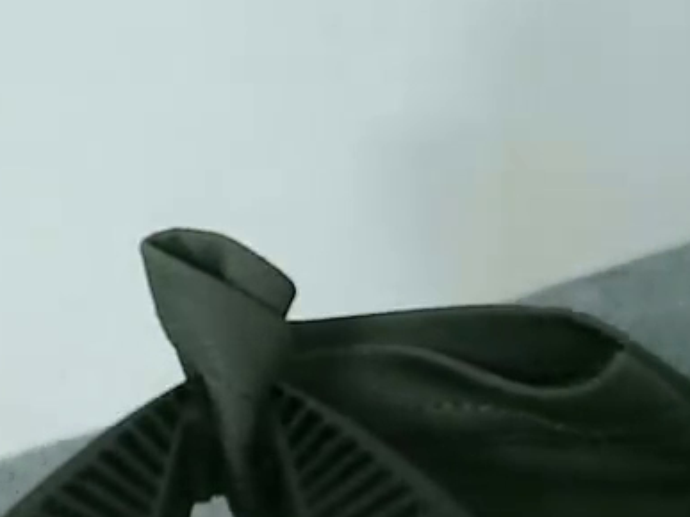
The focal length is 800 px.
The surface at x=361, y=453 and the pale wall at x=252, y=4: which of them is farther from the lens? The pale wall at x=252, y=4
how far away is the surface at x=115, y=296 from the camera in this shot
A rough figure will do. About 386 mm
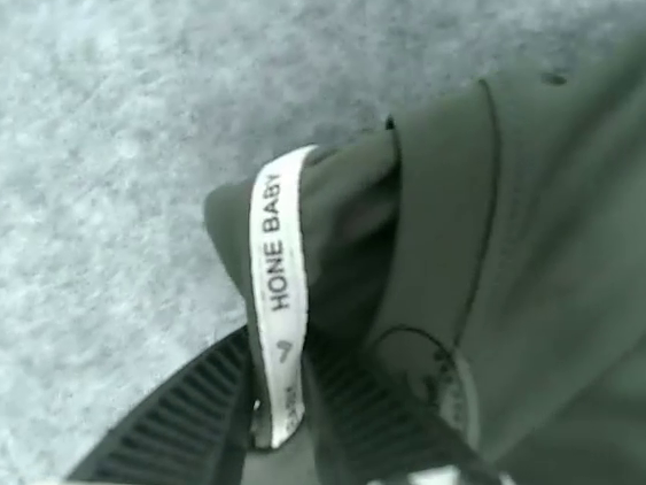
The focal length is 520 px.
The surface at x=164, y=359 and the surface at x=165, y=477: which of them is farther from the lens? The surface at x=164, y=359
how far away is the surface at x=103, y=352 from the camera in this shot
A rough figure will do. About 142 mm
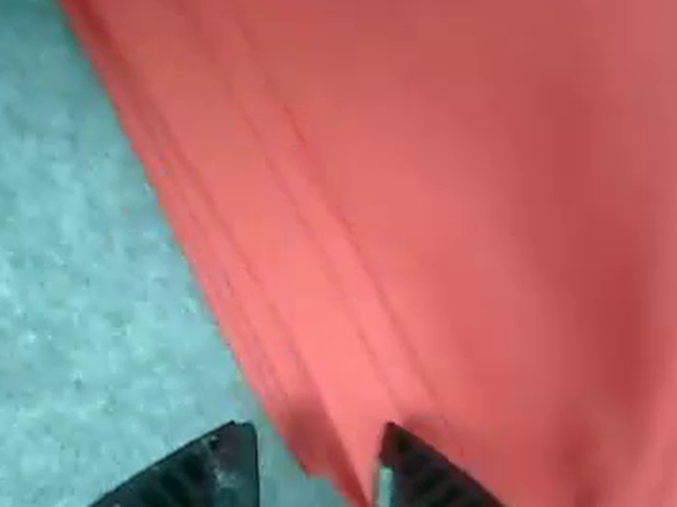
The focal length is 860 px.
how far away is the surface at x=369, y=389 from the camera in this shot
A rough figure will do. About 147 mm
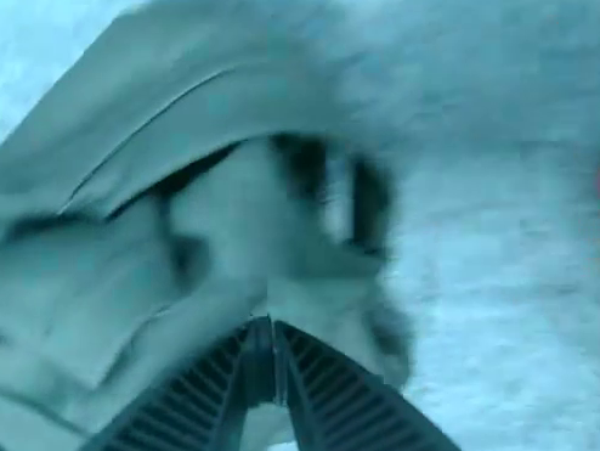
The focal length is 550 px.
how far away is the crumpled grey shirt at x=124, y=263 from the camera in this shot
A rough figure will do. About 141 mm
